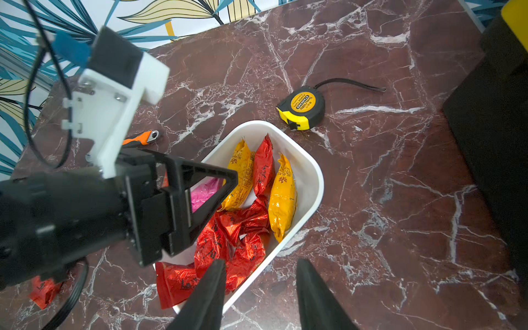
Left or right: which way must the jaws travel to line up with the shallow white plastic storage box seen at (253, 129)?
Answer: left
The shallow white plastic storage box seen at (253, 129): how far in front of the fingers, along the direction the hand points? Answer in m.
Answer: 0.221 m
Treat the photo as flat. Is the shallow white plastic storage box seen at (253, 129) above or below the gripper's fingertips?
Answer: above
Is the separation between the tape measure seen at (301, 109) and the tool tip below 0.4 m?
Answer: yes
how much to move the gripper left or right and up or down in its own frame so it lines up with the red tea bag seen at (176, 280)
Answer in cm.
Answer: 10.8 cm to the left / 14.7 cm down
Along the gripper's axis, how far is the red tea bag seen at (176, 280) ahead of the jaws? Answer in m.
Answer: 0.089 m
